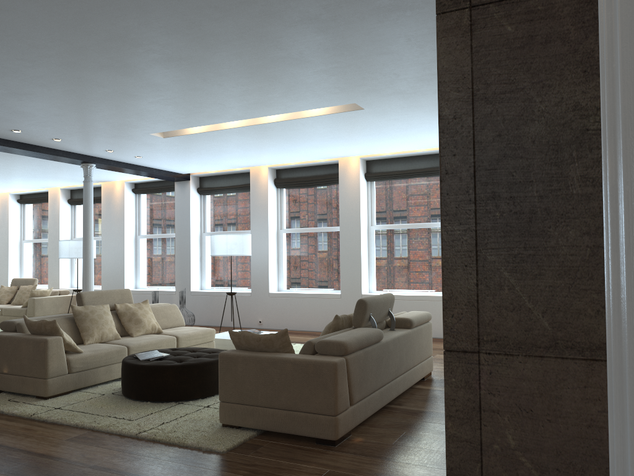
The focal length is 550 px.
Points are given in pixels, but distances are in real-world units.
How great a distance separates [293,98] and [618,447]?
571cm

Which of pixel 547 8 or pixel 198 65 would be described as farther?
pixel 198 65

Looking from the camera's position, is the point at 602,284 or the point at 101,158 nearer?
the point at 602,284

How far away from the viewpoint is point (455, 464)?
160cm

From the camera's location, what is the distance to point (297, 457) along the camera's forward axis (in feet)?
11.8

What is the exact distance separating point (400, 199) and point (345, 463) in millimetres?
6431

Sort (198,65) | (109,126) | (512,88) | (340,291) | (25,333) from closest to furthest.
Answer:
(512,88) → (198,65) → (25,333) → (109,126) → (340,291)

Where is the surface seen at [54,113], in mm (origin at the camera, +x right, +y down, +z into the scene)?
(-2996, -1426, 6275)

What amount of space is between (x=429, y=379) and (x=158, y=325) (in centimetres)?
339

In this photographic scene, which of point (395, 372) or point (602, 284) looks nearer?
point (602, 284)

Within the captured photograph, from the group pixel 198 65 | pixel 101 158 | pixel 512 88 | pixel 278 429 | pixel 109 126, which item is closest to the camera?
pixel 512 88

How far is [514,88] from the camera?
5.10 ft

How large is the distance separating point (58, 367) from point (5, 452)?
4.89 feet

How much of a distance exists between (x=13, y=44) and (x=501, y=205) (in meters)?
4.21

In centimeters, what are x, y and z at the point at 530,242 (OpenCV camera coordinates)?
(59, 1, 152)

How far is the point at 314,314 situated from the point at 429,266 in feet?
7.16

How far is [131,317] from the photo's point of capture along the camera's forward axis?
21.8 feet

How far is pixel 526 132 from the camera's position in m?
1.53

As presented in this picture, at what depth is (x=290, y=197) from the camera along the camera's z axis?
10.4 meters

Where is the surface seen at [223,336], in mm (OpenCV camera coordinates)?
(-1363, 1426, 7979)

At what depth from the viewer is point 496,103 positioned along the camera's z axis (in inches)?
62.0

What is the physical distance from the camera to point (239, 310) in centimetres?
1041

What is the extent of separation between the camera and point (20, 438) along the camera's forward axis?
4.06 m
